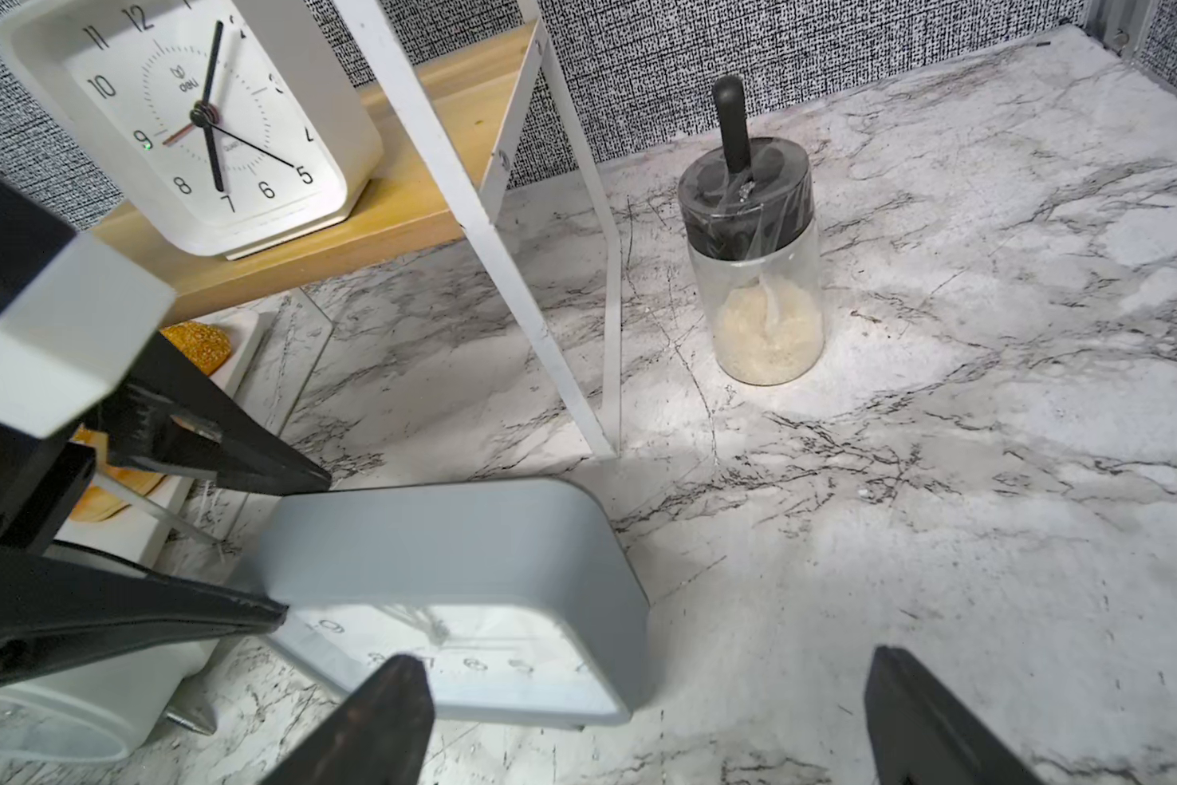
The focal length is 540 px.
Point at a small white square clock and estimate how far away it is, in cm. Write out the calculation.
Location: (175, 59)
Edge pixels: (95, 162), (319, 32)
Apparent span = sqrt((319 - 95)^2 + (162 - 32)^2) = 259 px
Real span ≈ 9.3 cm
Depth = focal length * real span / apparent span = 540 * 9.3 / 259 = 19.4 cm
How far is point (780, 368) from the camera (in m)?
0.303
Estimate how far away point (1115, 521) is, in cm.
22.0
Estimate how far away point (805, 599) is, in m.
0.237
